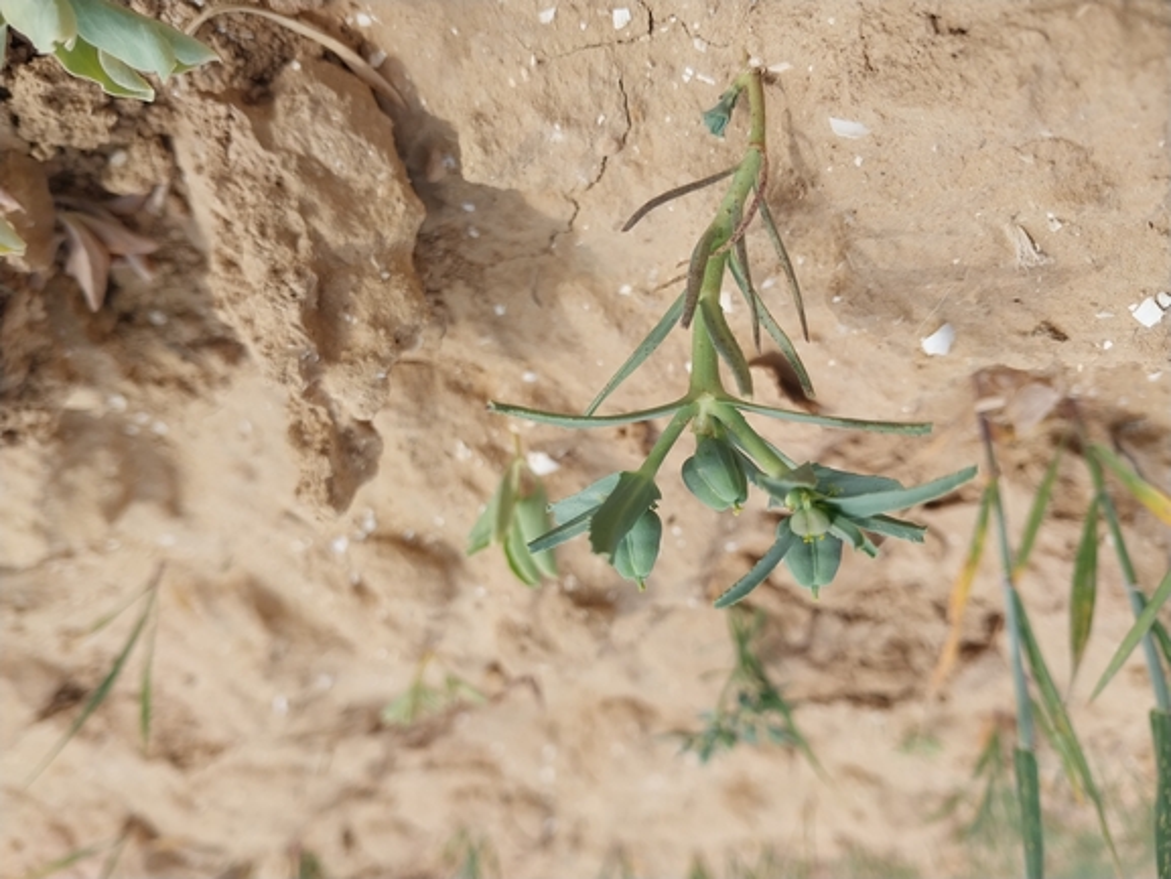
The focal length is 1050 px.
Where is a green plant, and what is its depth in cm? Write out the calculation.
Position in the image: (721, 415)
Edge pixels: (709, 110), (745, 593)
Span in the image = sqrt((745 - 709)^2 + (593 - 110)^2) = 484 px
Actual span: about 4.5 cm
Depth = focal length * actual span / span in the image = 1050 * 4.5 / 484 = 9.8 cm
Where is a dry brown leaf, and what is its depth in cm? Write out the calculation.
Position in the image: (112, 232)
Edge pixels: (76, 204), (153, 252)
Span in the image = sqrt((153 - 76)^2 + (252 - 204)^2) = 91 px
Actual span: about 1.1 cm
Depth = focal length * actual span / span in the image = 1050 * 1.1 / 91 = 12.7 cm
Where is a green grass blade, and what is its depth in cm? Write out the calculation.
Position in the image: (1064, 729)
Edge pixels: (1013, 589), (1121, 873)
Span in the image = sqrt((1121 - 1013)^2 + (873 - 589)^2) = 304 px
Actual span: about 4.0 cm
Depth = focal length * actual span / span in the image = 1050 * 4.0 / 304 = 13.8 cm
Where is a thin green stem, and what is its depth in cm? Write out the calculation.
Position in the image: (1009, 601)
Edge pixels: (981, 419), (1029, 748)
Span in the image = sqrt((1029 - 981)^2 + (748 - 419)^2) = 332 px
Actual span: about 4.3 cm
Depth = focal length * actual span / span in the image = 1050 * 4.3 / 332 = 13.6 cm
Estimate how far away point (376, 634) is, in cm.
18.3
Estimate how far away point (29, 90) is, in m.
0.112
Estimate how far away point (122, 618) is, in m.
0.181
